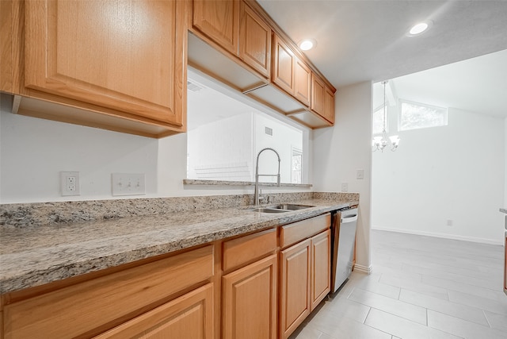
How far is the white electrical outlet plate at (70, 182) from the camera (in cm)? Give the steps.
Edges: (69, 171), (69, 196)
True size ≈ 11.1 cm
Apparent size = 196 - 171 = 25 px
Focal length ≈ 210 px
Depth = focal length × true size / apparent size = 210 × 11.1 / 25 = 93.2 cm
